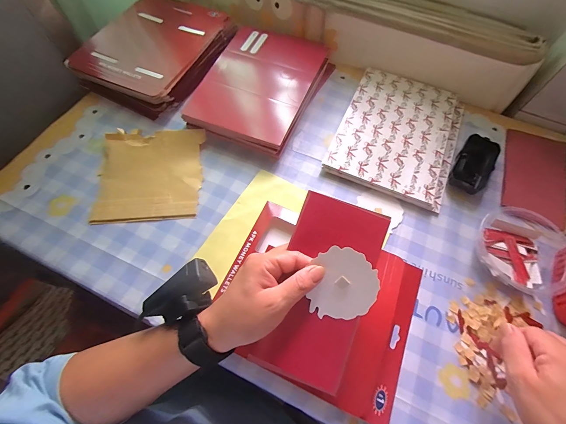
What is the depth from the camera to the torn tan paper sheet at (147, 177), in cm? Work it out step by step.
Edges: (99, 176), (203, 176)
Real size across the line of sight ≈ 15.7 cm
Size in pixels = 203 − 99 = 104 px
Focal length ≈ 280 px
Depth = focal length × real size / size in pixels = 280 × 15.7 / 104 = 42.3 cm
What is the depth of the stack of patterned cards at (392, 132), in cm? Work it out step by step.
Edges: (343, 115), (454, 157)
Real size across the line of sight ≈ 20.5 cm
Size in pixels = √((454 − 343)² + (157 − 115)²) = 119 px
Depth = focal length × real size / size in pixels = 280 × 20.5 / 119 = 48.2 cm
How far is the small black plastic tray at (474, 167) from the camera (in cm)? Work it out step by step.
Edges: (488, 137), (462, 190)
Real size across the line of sight ≈ 9.3 cm
Size in pixels = √((488 − 462)² + (190 − 137)²) = 59 px
Depth = focal length × real size / size in pixels = 280 × 9.3 / 59 = 44.1 cm
